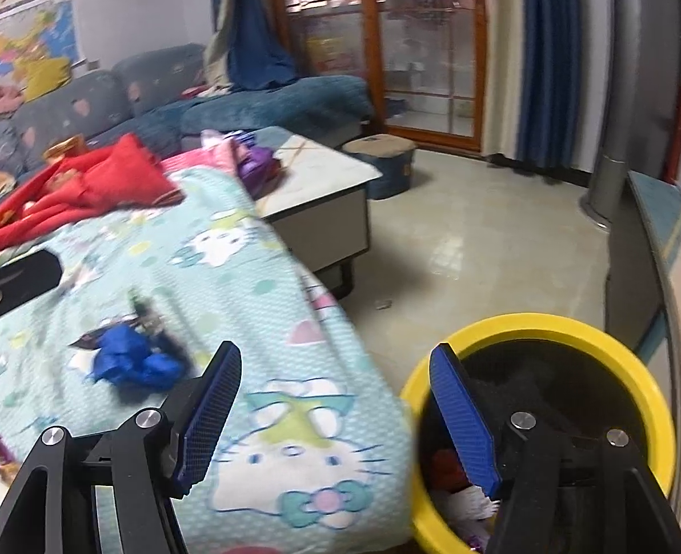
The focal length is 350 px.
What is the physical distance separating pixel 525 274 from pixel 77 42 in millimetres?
3426

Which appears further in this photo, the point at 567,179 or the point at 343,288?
the point at 567,179

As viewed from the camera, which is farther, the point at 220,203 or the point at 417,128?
the point at 417,128

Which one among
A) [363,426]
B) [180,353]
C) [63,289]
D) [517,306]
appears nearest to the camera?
[363,426]

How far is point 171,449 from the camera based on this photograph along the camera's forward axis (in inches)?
2.69

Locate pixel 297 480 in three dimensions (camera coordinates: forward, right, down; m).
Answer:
(0.176, -0.024, 0.117)

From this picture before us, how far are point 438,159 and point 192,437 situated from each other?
2.15 metres

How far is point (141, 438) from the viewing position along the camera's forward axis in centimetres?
6.5

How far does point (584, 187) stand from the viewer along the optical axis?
1.61 metres

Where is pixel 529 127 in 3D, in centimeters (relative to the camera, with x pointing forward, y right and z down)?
(153.6, 100.6, -77.5)

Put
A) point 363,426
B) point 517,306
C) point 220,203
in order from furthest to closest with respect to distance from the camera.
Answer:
point 517,306
point 220,203
point 363,426

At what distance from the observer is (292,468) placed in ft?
0.59

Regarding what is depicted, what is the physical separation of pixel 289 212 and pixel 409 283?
0.53 metres

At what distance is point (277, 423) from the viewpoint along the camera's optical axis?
202 mm

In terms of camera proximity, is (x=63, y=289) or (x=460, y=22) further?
(x=460, y=22)

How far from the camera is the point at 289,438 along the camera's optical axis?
0.19 meters

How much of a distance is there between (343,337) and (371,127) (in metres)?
2.36

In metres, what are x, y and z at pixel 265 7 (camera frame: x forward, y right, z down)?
(2.051, -0.566, -2.051)

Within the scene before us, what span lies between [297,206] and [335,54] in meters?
2.09

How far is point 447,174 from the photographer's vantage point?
181.1cm

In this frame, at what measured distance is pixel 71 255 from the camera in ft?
1.30

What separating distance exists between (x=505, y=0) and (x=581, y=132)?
818mm

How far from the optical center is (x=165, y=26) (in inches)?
91.76
